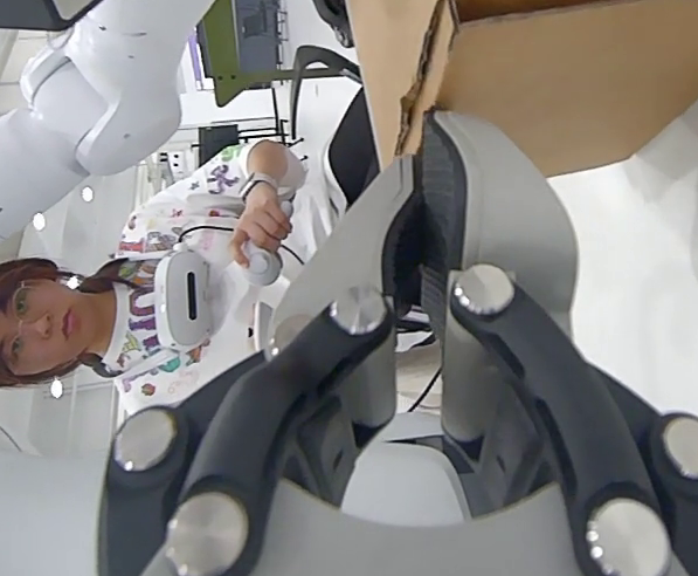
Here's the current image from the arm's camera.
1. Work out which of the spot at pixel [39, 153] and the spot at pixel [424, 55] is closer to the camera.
Pretty sure it's the spot at pixel [424, 55].
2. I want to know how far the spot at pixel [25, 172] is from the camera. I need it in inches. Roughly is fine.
Depth: 19 inches.
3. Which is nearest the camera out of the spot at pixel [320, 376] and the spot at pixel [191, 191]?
The spot at pixel [320, 376], I think.
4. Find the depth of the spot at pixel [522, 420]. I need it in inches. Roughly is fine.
Close to 3 inches.
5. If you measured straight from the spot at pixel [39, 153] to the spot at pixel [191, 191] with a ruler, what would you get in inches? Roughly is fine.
Roughly 20 inches in a straight line.
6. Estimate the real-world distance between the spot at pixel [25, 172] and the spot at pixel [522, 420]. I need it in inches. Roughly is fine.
It's about 21 inches.
